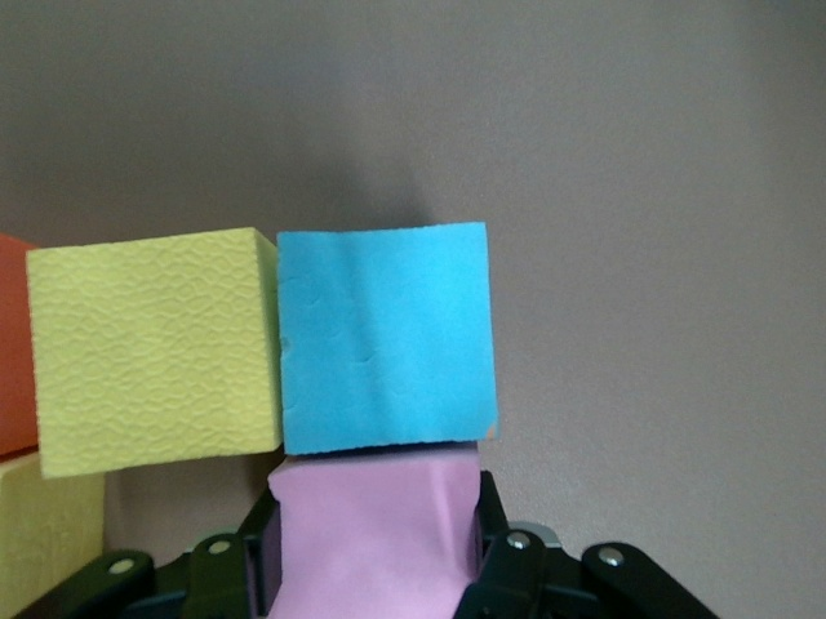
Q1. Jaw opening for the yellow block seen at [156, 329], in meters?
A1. 0.061 meters

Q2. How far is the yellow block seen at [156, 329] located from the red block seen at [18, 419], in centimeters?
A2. That's roughly 5.5 centimeters.

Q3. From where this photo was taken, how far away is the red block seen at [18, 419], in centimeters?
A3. Around 14.1 centimeters.

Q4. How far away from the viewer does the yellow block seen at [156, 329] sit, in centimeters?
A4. 12.8 centimeters, roughly.

